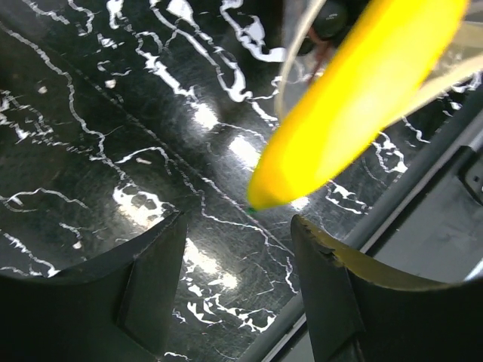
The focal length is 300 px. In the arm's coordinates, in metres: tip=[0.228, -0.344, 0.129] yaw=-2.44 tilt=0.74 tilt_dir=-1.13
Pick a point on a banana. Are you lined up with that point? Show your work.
Banana: pixel (355, 98)
Spot straight below the gripper: (209, 185)
Offset right in the image ≈ 0.035 m
Offset up in the image ≈ 0.057 m
Image right, in the arm's axes = (cos(yaw), sin(yaw)) = (cos(-2.44), sin(-2.44)) = (-0.764, -0.645)
Image up, in the arm's axes = (-sin(yaw), cos(yaw)) = (0.645, -0.764)
Move = offset right × image right + offset up × image up = 0.035 × (-0.764, -0.645) + 0.057 × (0.645, -0.764) = (0.010, -0.066) m
New position = tip + move = (0.228, -0.344) + (0.010, -0.066) = (0.238, -0.410) m
Distance to move = √(0.010² + (-0.066)²) = 0.067 m
Lined up (within 0.02 m)? 0.067 ≥ 0.02, so no
